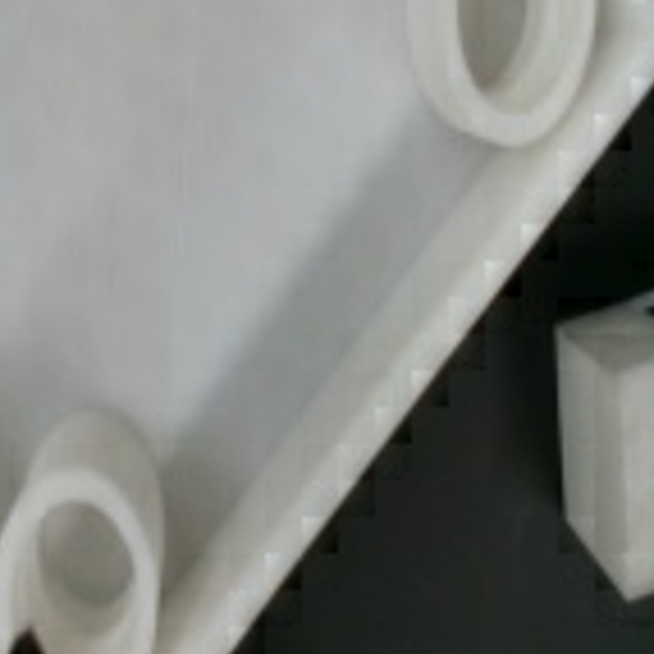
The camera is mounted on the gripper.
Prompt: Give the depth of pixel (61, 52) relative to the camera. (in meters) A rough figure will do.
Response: Pixel (61, 52) sits about 0.16 meters away.

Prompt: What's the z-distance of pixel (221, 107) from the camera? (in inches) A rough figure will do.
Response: Its depth is about 7 inches.

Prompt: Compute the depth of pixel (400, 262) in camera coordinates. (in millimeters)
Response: Looks like 175 millimeters.

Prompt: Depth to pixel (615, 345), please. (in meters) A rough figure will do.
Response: Looks like 0.17 meters.

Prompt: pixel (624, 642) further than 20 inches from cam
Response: No.

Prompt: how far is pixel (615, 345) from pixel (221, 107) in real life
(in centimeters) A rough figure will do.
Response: 10 centimeters or so.

